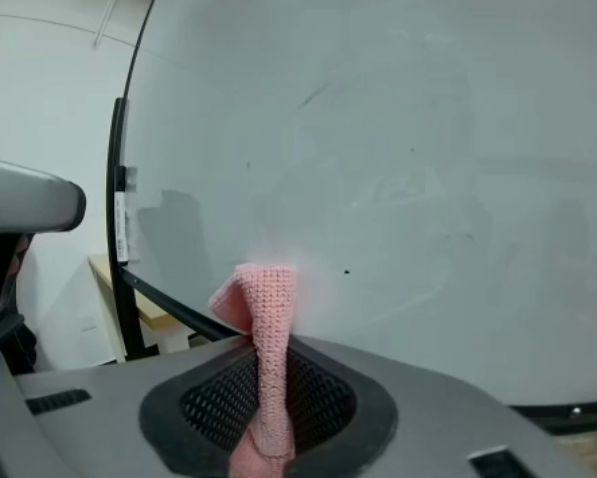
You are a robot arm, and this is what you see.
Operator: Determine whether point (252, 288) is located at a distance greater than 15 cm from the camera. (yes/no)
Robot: No.
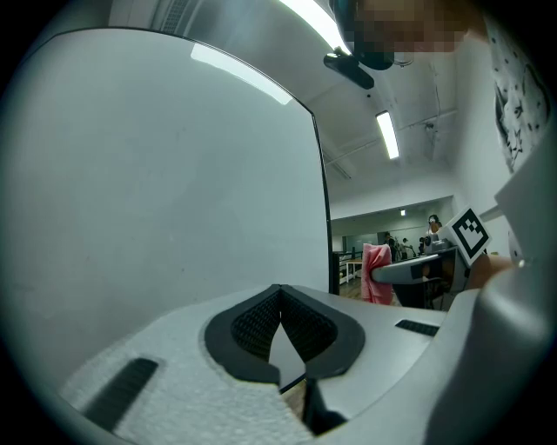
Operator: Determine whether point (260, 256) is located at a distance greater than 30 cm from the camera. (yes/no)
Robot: No.
